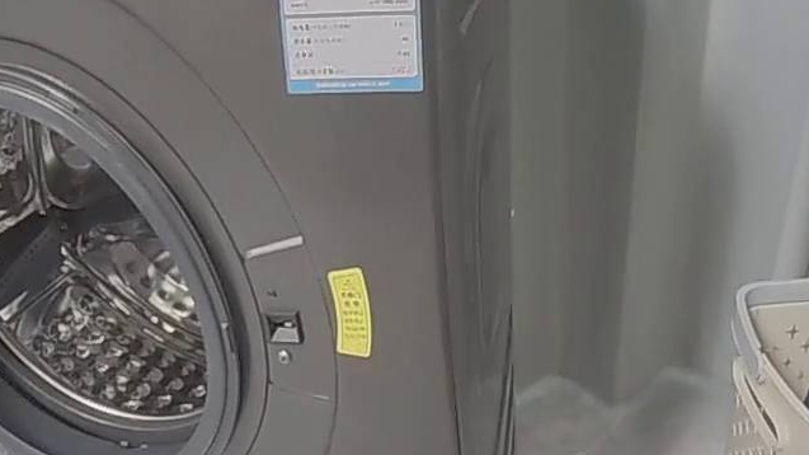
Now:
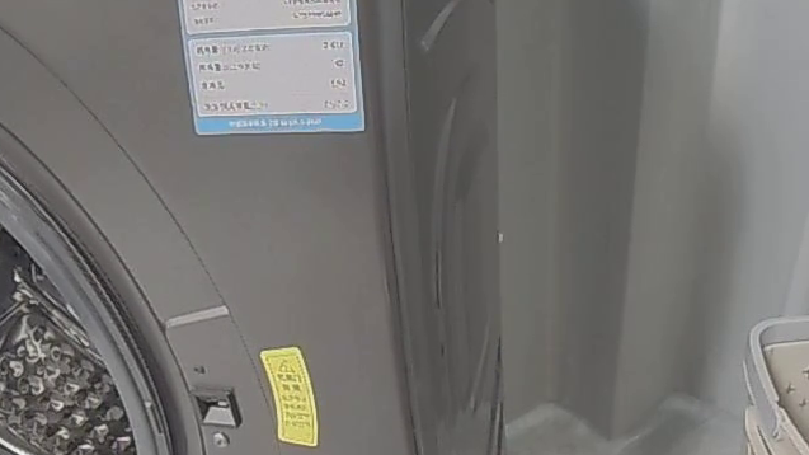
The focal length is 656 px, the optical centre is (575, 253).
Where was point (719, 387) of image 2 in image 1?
[713, 355]
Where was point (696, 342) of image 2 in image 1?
[692, 319]
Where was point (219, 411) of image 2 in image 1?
[285, 330]
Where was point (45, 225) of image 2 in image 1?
[143, 169]
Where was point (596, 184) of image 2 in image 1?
[598, 168]
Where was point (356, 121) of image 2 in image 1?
[417, 83]
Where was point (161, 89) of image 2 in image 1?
[261, 56]
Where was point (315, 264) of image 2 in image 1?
[378, 198]
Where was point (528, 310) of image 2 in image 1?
[536, 287]
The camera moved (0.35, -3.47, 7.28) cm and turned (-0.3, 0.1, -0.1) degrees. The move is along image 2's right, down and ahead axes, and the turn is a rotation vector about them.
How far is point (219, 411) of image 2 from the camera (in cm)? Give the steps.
Same point in image 1: (285, 330)
Lens distortion: too large to triangulate
Depth by eye ≈ 29.4 cm
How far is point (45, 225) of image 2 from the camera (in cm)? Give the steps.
Same point in image 1: (143, 169)
Lens distortion: too large to triangulate
Depth by eye ≈ 24.9 cm
